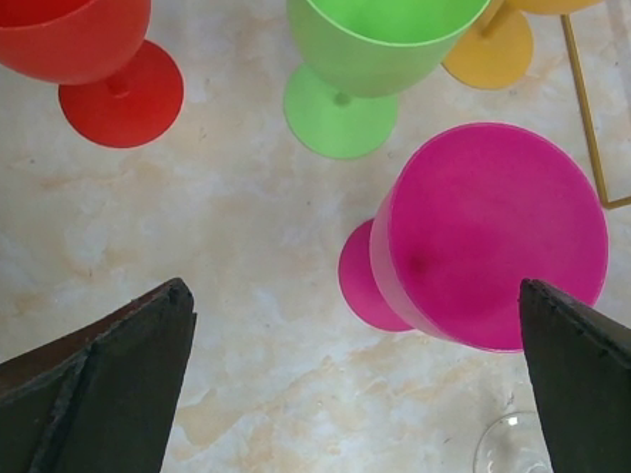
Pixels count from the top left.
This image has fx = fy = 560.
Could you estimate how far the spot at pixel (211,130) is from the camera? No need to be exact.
36 centimeters
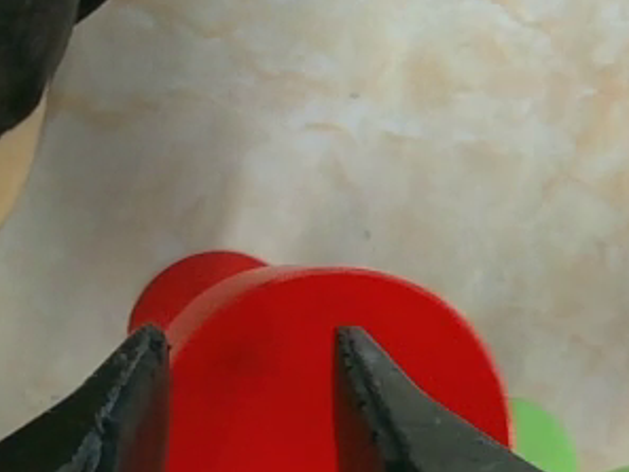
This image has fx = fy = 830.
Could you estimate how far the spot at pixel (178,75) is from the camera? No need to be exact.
33 centimeters
